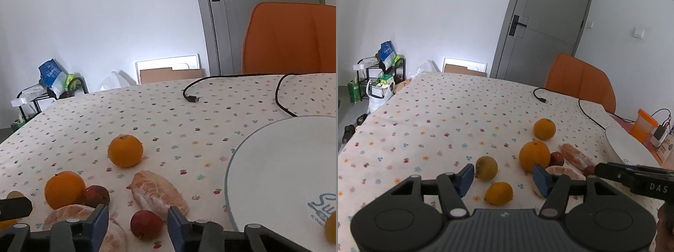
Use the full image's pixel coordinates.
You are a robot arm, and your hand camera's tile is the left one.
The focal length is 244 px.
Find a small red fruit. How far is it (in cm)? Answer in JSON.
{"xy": [146, 224], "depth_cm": 18.1}
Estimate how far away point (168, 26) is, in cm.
149.3
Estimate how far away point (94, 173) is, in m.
0.282
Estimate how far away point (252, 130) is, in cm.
27.7
